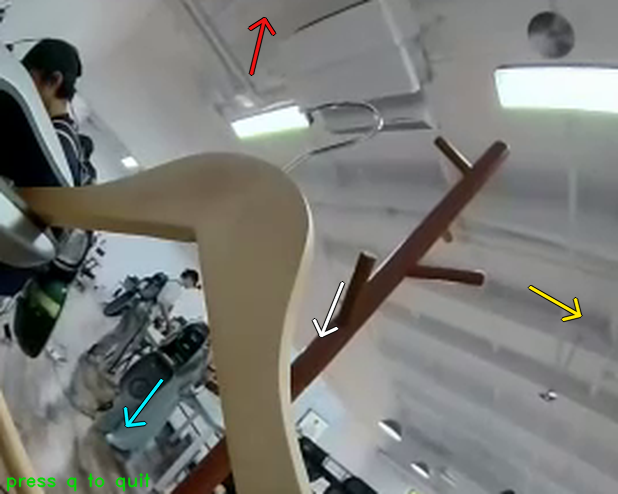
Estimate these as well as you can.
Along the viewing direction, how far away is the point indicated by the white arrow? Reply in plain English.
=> The point indicated by the white arrow sits 0.36 m from the camera.
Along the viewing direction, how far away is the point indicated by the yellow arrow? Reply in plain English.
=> The picture puts the point indicated by the yellow arrow at a depth of 2.68 m.
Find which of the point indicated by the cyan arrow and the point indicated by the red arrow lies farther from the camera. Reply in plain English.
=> Of the point indicated by the cyan arrow and the point indicated by the red arrow, the more remote from the camera is the point indicated by the red arrow.
